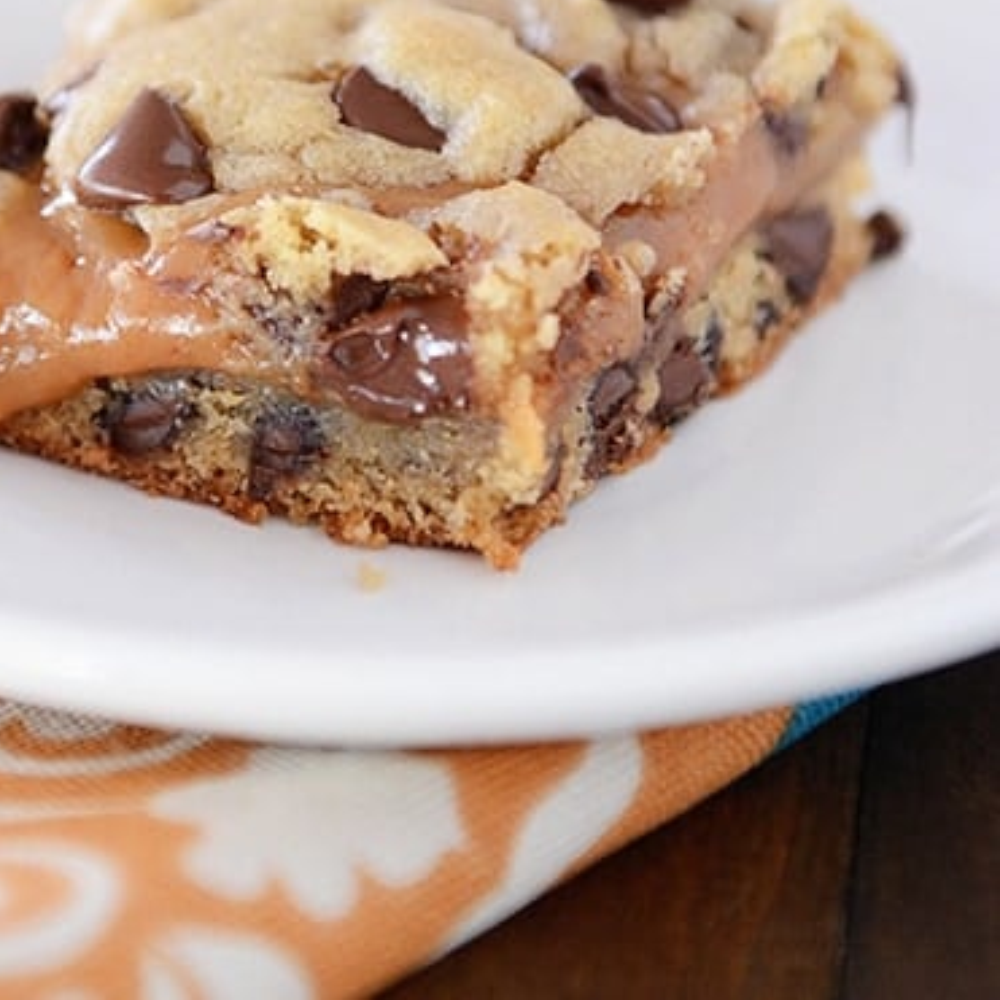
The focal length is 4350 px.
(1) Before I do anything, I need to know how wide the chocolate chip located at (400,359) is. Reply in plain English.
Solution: Probably around 11 millimeters.
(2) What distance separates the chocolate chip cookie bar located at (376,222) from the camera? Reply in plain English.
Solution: Around 306 millimeters.
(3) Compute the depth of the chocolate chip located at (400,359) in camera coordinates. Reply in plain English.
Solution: It's 305 millimeters away.
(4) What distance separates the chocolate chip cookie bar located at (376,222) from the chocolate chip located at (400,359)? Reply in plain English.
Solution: About 10 millimeters, straight-line.
